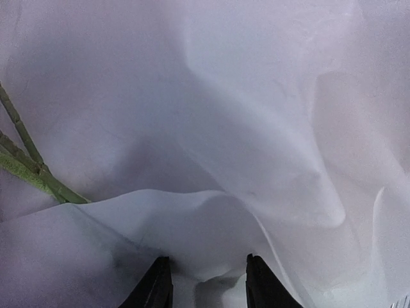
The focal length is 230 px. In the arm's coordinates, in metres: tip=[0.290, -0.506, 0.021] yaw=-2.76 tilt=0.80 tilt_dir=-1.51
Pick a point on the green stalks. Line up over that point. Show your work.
Green stalks: pixel (32, 170)
Going straight down, the gripper lands at: (204, 264)
Offset right in the picture: about -0.087 m
Offset up in the picture: about 0.041 m
Picture right, in the arm's axes = (cos(yaw), sin(yaw)) = (cos(-2.76), sin(-2.76)) = (-0.928, -0.372)
Picture up, in the arm's axes = (-sin(yaw), cos(yaw)) = (0.372, -0.928)
Move = offset right * picture right + offset up * picture up = -0.087 * (-0.928, -0.372) + 0.041 * (0.372, -0.928) = (0.096, -0.006) m
Goal = tip + move = (0.290, -0.506) + (0.096, -0.006) = (0.386, -0.512) m
Distance to move = sqrt(0.096^2 + (-0.006)^2) = 0.096 m
Lined up to begin with (within 0.02 m)? 0.096 >= 0.02, so no
